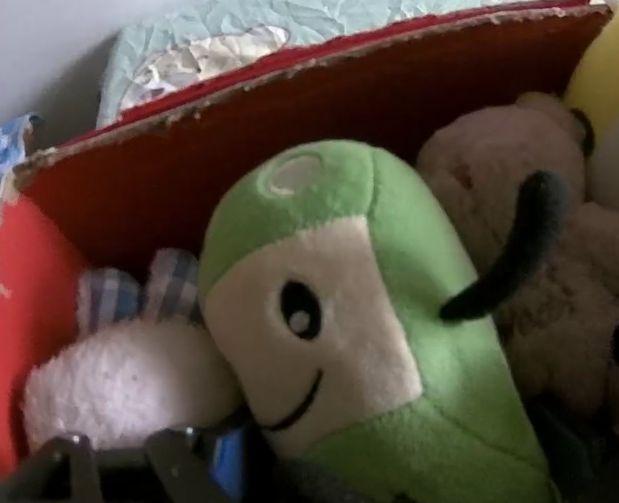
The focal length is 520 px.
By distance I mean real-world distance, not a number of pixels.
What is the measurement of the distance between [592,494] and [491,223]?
91 millimetres

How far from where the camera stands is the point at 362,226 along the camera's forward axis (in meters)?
0.120

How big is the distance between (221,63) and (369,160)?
31.3 cm

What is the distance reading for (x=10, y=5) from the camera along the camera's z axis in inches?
17.10

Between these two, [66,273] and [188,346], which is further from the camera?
[66,273]

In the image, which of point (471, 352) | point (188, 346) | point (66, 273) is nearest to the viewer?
point (471, 352)

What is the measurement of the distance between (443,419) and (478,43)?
0.133 metres

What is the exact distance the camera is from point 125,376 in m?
0.128

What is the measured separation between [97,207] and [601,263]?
17.7 cm

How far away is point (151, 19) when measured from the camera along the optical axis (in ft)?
1.592

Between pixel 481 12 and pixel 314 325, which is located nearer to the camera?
pixel 314 325

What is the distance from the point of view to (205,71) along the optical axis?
15.80 inches

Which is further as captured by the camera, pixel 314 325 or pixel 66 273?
pixel 66 273

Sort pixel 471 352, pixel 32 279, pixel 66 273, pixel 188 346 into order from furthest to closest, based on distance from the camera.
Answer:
pixel 66 273 > pixel 32 279 > pixel 188 346 > pixel 471 352

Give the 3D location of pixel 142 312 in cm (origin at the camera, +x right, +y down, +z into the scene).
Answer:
(-6.7, 2.3, 20.1)

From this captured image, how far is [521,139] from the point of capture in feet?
0.487

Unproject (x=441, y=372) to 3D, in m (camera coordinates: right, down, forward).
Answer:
(0.028, 0.026, 0.107)

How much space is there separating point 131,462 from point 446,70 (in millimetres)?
160

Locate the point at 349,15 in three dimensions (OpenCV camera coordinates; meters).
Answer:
(0.028, -0.202, 0.415)

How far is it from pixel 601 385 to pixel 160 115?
0.164m

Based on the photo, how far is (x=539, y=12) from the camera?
0.164m

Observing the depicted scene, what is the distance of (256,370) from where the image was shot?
122 millimetres

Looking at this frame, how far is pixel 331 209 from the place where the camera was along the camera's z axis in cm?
12.4
